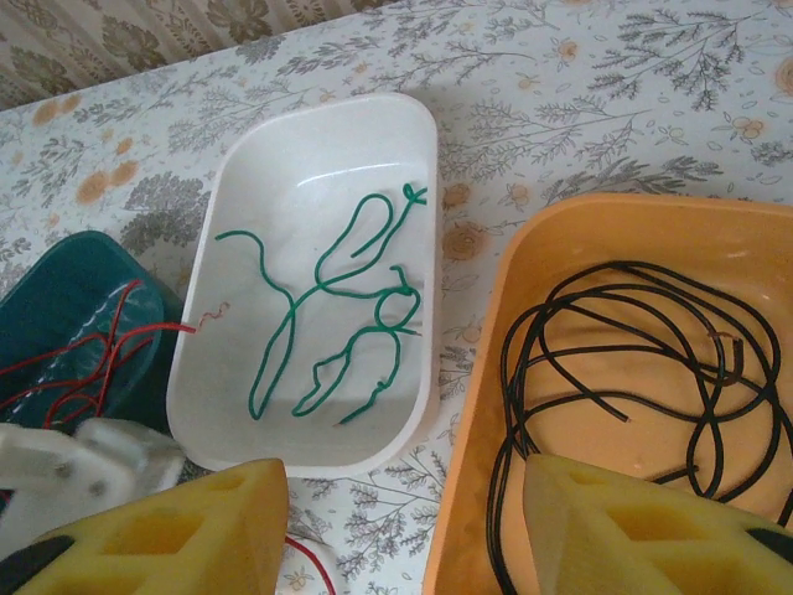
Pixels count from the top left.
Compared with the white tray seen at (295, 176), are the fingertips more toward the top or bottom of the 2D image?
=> bottom
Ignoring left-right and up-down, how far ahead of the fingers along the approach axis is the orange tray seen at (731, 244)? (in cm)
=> approximately 15.9 centimeters
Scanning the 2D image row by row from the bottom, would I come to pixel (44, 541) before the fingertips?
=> yes
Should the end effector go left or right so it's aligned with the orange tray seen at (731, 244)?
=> right
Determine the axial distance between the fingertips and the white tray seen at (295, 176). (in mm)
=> approximately 319 millimeters
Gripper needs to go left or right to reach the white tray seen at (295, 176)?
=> left
